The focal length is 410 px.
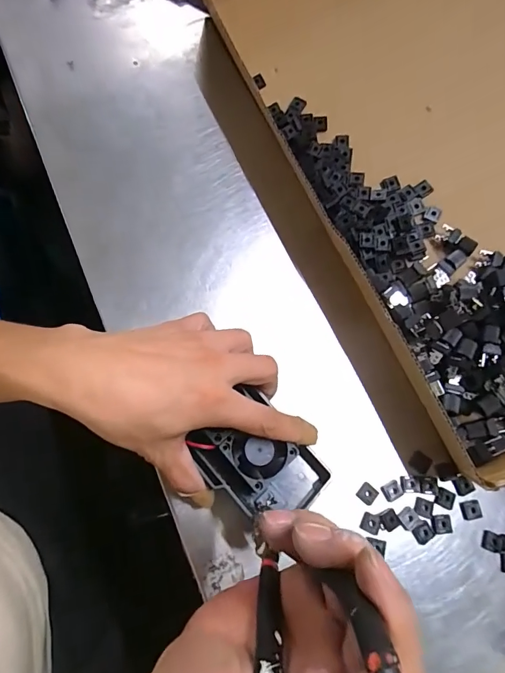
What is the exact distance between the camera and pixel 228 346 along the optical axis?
280 millimetres

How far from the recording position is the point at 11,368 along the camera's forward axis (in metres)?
0.229

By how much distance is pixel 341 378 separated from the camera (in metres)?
0.355

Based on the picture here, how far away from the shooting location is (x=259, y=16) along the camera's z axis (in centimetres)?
46.3

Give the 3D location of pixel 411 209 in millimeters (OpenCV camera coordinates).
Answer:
(138, -111, 360)

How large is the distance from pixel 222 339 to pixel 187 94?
0.263 meters

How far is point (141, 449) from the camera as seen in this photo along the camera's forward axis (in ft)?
0.803

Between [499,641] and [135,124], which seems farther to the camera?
[135,124]

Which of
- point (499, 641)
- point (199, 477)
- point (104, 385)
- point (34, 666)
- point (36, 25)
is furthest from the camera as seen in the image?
point (36, 25)

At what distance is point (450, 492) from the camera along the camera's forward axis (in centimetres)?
32.1

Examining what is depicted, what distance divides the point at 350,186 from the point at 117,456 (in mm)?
371

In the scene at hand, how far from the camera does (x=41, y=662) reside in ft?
1.180

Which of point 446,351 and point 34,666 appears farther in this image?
point 34,666

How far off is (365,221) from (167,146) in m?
0.191

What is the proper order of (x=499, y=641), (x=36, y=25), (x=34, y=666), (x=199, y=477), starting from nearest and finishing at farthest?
(x=199, y=477)
(x=499, y=641)
(x=34, y=666)
(x=36, y=25)

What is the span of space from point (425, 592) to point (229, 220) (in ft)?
1.081

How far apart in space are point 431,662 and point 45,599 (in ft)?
1.094

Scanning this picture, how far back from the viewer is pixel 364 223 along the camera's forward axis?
36.2 centimetres

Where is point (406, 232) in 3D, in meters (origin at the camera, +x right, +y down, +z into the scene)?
(0.132, -0.089, 0.355)

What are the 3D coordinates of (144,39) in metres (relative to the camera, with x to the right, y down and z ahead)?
(-0.107, -0.294, 0.410)

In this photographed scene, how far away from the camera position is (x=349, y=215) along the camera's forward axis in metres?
0.365

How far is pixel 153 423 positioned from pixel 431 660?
0.840 feet
